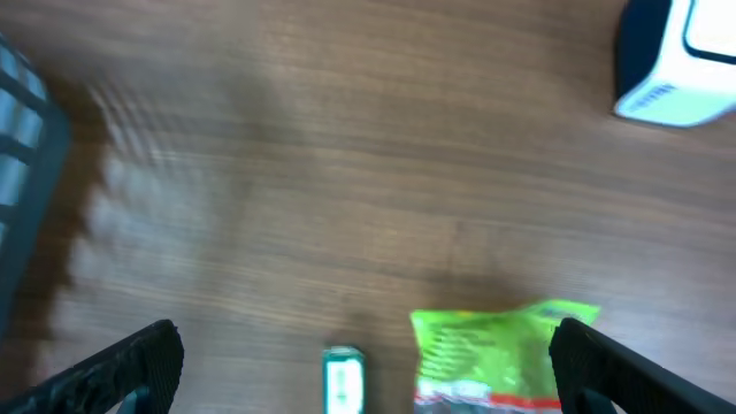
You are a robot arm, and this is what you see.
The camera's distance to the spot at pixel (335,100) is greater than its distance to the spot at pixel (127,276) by 4.4 centimetres.
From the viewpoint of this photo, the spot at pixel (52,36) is 28.5 centimetres away.
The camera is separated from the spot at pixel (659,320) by 30.5 centimetres.
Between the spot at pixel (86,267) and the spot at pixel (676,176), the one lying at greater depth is the spot at pixel (676,176).
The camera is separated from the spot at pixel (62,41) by 28.6 centimetres.
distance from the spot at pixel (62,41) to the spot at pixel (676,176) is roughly 52.6 centimetres
